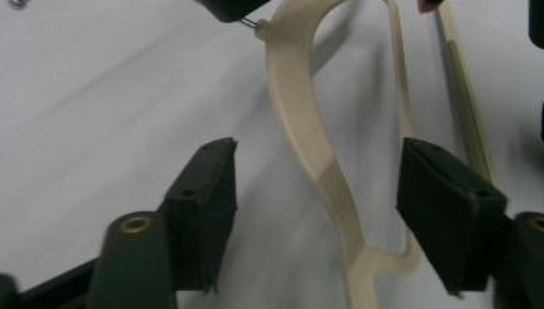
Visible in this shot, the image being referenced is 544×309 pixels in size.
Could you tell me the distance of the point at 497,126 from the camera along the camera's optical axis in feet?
0.599

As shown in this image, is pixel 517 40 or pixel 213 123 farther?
pixel 517 40

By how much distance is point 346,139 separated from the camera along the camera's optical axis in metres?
0.157

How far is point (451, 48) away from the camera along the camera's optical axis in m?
0.206

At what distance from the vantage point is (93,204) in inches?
4.80

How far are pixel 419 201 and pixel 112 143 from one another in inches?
4.51

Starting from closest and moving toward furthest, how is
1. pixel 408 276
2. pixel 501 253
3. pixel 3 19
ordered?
1. pixel 501 253
2. pixel 408 276
3. pixel 3 19

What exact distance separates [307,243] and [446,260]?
0.060 meters

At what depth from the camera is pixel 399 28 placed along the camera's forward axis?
0.208 meters

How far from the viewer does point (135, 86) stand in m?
0.149

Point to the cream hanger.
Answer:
(310, 136)

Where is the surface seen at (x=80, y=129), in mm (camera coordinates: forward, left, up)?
(135, 77, 10)

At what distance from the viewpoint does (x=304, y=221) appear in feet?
0.437

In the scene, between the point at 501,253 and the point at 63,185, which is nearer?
the point at 501,253

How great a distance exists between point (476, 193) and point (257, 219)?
8.0 cm

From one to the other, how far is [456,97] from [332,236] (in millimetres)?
119

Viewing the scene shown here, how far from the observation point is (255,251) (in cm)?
12.5

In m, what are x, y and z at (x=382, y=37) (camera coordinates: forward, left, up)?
(0.201, -0.069, 0.072)
